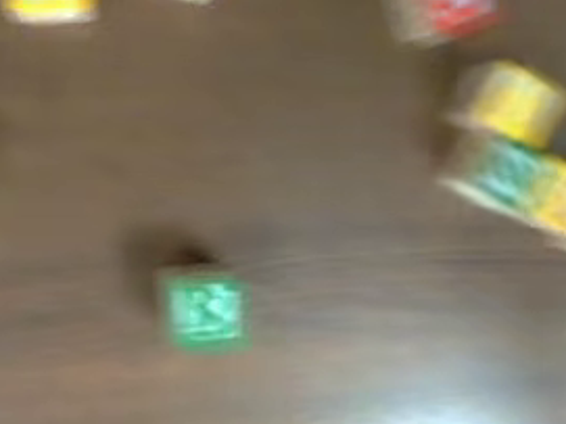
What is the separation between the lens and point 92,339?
0.32 metres

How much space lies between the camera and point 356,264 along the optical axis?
0.35 m

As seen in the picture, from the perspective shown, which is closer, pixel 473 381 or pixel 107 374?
pixel 107 374

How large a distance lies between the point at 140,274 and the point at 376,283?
0.396 feet

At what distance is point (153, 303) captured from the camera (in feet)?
1.06

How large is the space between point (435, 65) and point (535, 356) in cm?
17.1

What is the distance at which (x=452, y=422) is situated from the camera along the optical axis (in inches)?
14.73

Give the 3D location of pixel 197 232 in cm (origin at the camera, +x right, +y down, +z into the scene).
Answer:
(-4.2, 1.0, 32.6)

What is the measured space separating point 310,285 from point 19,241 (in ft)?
0.46

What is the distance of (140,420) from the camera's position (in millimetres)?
329

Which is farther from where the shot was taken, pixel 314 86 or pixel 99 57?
pixel 314 86

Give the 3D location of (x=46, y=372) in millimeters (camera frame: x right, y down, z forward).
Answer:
(-112, 76, 315)

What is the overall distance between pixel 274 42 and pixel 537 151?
15.5 centimetres

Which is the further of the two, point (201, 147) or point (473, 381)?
point (473, 381)

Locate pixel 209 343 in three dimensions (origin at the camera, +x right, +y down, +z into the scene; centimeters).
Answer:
(-3.3, 5.9, 30.2)

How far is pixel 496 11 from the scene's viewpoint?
0.35 metres

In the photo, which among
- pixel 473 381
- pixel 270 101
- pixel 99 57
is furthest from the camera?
pixel 473 381

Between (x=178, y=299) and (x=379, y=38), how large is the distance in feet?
0.53

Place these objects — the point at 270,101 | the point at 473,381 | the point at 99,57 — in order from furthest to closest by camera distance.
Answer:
1. the point at 473,381
2. the point at 270,101
3. the point at 99,57

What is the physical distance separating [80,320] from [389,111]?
18.3 centimetres

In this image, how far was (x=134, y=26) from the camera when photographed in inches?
12.14

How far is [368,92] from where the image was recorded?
1.116 feet

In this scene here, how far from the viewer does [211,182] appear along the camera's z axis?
0.33 metres
